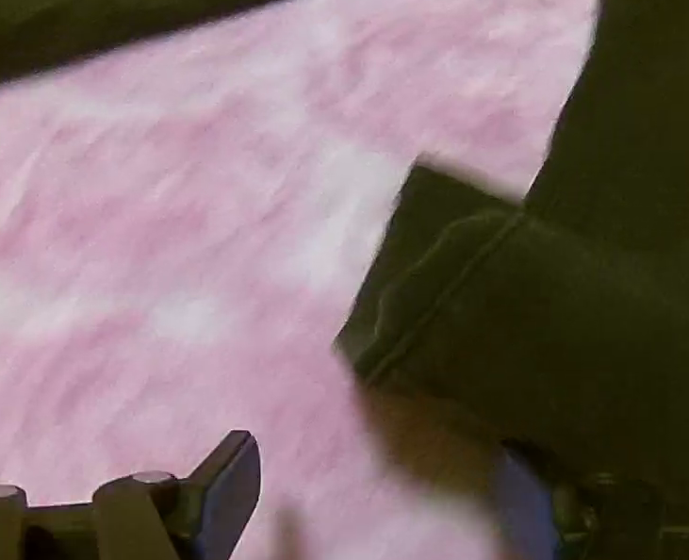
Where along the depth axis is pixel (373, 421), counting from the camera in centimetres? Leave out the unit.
23.4

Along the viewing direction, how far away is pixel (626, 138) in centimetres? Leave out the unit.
28.1

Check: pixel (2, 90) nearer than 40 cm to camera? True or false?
true

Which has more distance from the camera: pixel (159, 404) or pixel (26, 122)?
pixel (26, 122)

